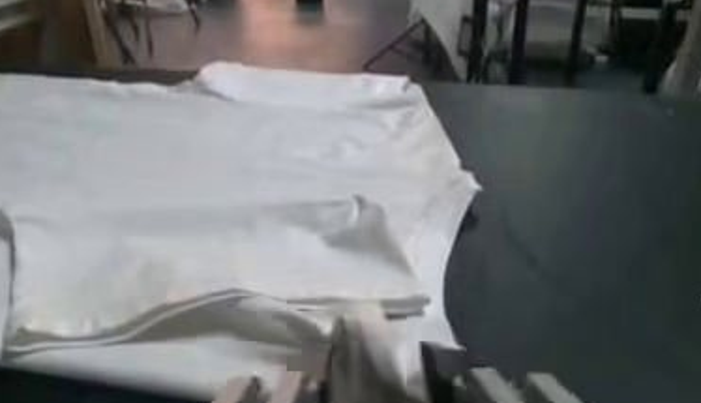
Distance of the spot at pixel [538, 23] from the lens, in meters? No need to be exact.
3.99 m
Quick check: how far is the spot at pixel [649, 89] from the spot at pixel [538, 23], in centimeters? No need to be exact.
194 cm
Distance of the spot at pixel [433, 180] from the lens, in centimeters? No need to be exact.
39 cm
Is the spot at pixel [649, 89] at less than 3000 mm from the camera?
yes
